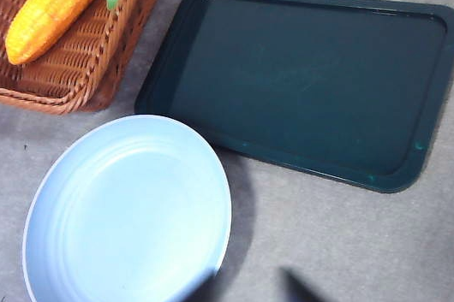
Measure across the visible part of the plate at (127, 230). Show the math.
Physical size ≈ 19.7 cm
Edges: (31, 301), (213, 150)
Apparent size = √((213 - 31)² + (301 - 150)²) = 236 px
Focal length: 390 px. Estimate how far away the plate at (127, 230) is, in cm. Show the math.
Depth = focal length · physical size / apparent size = 390 · 19.7 / 236 = 32.6 cm
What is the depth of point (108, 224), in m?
0.353
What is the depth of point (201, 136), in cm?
31.7
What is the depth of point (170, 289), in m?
0.315
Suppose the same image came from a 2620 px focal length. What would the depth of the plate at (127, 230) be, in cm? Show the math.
Depth = focal length · physical size / apparent size = 2620 · 19.7 / 236 = 218.7 cm
